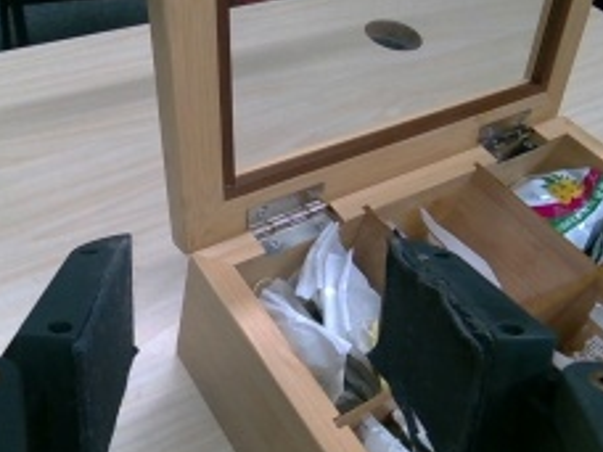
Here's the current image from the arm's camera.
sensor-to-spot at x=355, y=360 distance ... 0.210 metres
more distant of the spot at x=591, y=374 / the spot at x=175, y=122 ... The spot at x=175, y=122
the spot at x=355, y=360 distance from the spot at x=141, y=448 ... 0.099 metres
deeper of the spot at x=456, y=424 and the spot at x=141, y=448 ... The spot at x=141, y=448
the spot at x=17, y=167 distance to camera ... 0.318 metres
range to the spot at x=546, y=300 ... 0.244 metres
